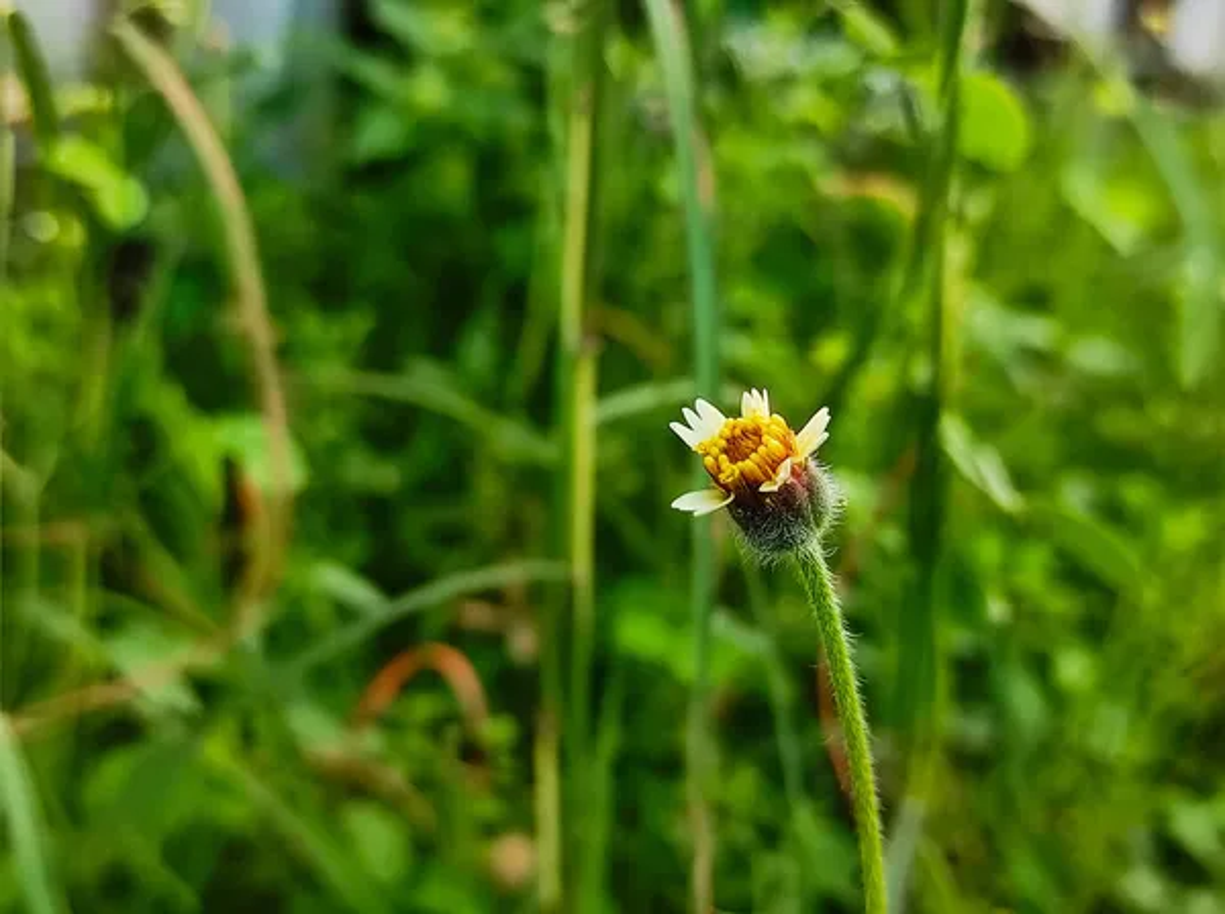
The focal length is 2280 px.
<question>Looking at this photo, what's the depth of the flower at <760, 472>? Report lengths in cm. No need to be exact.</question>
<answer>Somewhere near 17 cm.</answer>
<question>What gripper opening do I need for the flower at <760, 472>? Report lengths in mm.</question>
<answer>About 12 mm across.</answer>
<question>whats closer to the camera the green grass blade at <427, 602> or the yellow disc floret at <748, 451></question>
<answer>It looks like the yellow disc floret is nearer.</answer>
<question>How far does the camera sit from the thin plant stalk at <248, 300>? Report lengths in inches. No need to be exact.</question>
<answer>That's 10 in.</answer>
